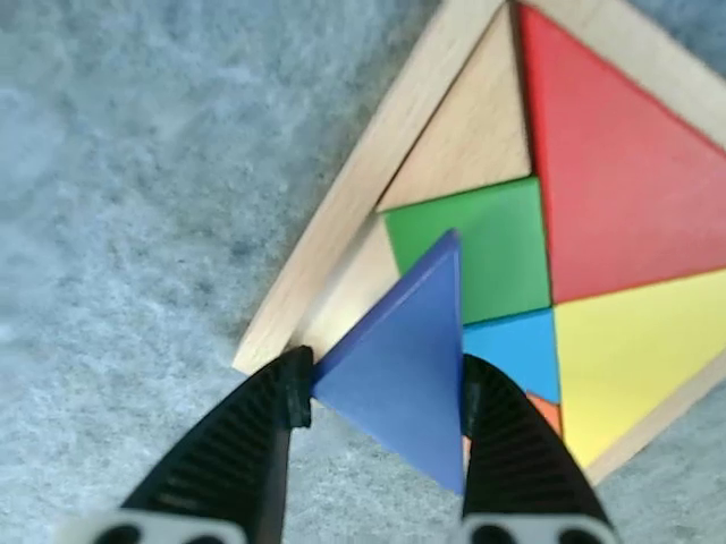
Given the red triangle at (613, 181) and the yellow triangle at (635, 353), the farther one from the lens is the yellow triangle.
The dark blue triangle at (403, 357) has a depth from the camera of 11.0 cm.
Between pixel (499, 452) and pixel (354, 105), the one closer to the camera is pixel (499, 452).
